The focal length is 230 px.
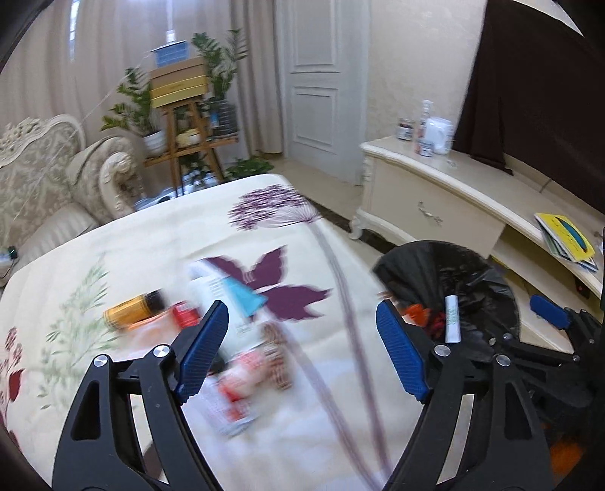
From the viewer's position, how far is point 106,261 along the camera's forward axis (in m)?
0.253

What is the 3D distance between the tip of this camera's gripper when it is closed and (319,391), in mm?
77

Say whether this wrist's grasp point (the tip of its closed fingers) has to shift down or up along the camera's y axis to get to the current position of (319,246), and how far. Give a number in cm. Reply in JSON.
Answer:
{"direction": "up", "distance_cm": 3.2}

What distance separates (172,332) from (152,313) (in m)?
0.044

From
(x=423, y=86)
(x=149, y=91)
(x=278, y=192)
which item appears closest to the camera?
(x=278, y=192)

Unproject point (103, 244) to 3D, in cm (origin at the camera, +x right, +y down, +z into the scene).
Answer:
(-33.3, 0.1, 28.2)

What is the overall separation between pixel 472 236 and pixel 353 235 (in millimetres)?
641

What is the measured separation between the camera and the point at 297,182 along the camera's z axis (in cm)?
177.5

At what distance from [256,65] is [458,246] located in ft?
6.756

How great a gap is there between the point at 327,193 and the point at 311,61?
3.541ft

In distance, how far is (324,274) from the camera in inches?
9.15

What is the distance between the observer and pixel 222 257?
25.7 centimetres

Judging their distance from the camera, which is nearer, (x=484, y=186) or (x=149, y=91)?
(x=484, y=186)

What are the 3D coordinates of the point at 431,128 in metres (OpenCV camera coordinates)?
(0.547, -0.491, 0.800)

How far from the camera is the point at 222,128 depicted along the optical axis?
3.708ft

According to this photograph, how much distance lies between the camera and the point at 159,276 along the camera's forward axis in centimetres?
23.6

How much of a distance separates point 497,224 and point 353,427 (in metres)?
0.794

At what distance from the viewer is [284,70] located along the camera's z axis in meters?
1.622

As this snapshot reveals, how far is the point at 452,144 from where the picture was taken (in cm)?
93.2

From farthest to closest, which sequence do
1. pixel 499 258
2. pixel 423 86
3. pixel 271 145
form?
1. pixel 271 145
2. pixel 423 86
3. pixel 499 258

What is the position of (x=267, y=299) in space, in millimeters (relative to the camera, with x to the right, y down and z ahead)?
(-34, 52, 213)

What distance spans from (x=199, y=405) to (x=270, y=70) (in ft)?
7.314

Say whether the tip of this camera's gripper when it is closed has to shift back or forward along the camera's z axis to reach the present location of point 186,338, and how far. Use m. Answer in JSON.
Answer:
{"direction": "back", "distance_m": 0.050}

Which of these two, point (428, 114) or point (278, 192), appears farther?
point (428, 114)

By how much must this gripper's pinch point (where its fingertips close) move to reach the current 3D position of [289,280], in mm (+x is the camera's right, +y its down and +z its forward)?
(-14, 1, 98)

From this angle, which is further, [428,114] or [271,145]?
[271,145]

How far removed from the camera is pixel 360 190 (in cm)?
166.4
